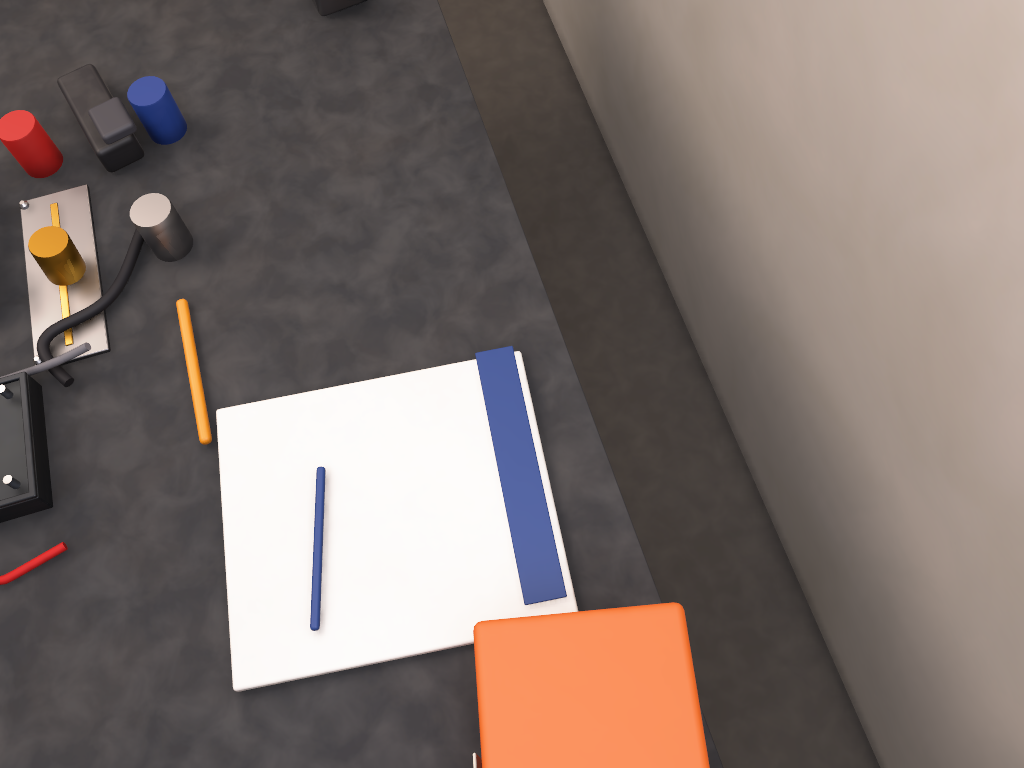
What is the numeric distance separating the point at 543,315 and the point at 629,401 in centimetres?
90.7

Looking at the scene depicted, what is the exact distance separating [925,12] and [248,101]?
858 mm

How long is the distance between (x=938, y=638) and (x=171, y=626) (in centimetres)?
99.6

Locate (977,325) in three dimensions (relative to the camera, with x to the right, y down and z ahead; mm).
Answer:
(489, -61, 1010)

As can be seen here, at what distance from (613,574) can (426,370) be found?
0.32 metres

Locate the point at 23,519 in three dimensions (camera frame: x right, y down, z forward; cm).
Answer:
(-54.7, 15.2, 107.7)

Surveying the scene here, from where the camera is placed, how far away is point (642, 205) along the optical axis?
2.16 metres

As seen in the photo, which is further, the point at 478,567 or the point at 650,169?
the point at 650,169

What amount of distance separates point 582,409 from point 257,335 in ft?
1.32

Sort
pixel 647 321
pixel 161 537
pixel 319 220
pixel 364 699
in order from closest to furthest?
pixel 364 699
pixel 161 537
pixel 319 220
pixel 647 321

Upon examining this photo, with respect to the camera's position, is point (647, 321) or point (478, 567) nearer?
point (478, 567)

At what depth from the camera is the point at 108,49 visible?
4.527 feet

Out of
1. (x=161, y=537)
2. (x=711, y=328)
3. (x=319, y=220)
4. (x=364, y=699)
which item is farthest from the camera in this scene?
(x=711, y=328)

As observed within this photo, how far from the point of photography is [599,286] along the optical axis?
7.064 ft

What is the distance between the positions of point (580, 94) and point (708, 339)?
2.614 feet

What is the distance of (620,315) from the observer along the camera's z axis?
2118 mm

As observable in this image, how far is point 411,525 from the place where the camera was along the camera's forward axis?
103.8 cm

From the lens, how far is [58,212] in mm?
1249

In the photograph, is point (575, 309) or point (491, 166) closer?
point (491, 166)

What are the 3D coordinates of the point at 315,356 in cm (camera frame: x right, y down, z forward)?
(-23.4, -3.3, 114.7)

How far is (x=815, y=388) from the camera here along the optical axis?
148.8 cm

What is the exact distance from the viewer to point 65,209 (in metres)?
1.25

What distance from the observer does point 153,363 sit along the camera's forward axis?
1.15m
